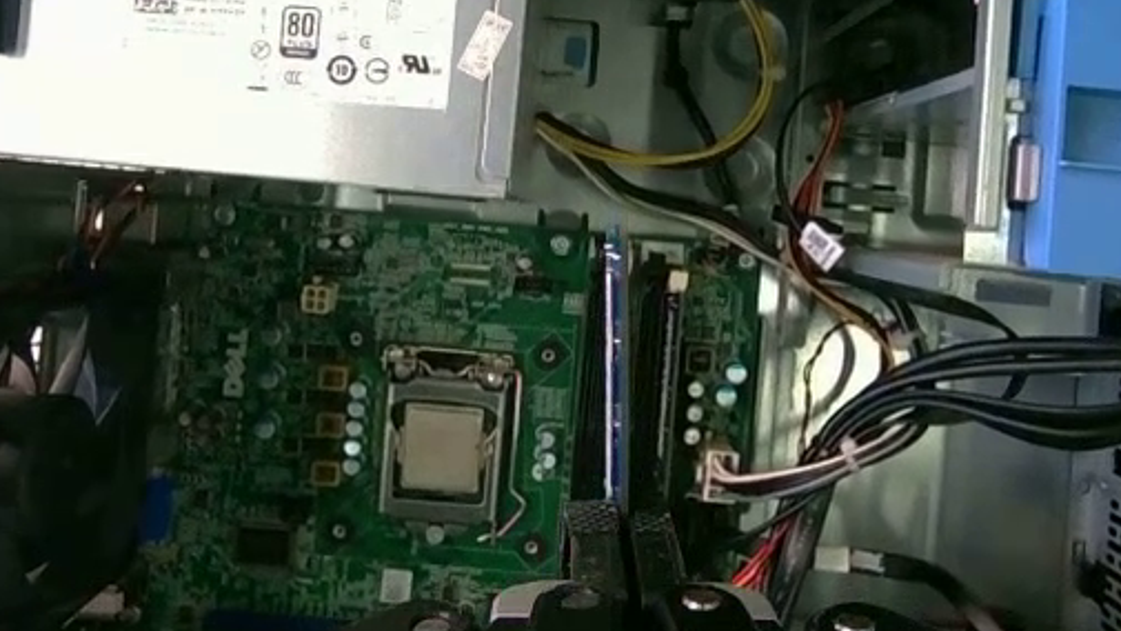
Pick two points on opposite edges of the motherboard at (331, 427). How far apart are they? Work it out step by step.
True size ≈ 15.9 cm
Opposite edges: (163, 413), (572, 448)
Size in pixels = √((572 - 163)² + (448 - 413)²) = 410 px
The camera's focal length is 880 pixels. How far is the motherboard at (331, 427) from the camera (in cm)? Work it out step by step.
Depth = focal length × true size / size in pixels = 880 × 15.9 / 410 = 34.1 cm
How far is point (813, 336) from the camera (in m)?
0.352
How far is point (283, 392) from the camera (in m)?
0.341
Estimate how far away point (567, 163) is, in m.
0.353
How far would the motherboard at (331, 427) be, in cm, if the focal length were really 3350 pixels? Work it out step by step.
Depth = focal length × true size / size in pixels = 3350 × 15.9 / 410 = 129.9 cm
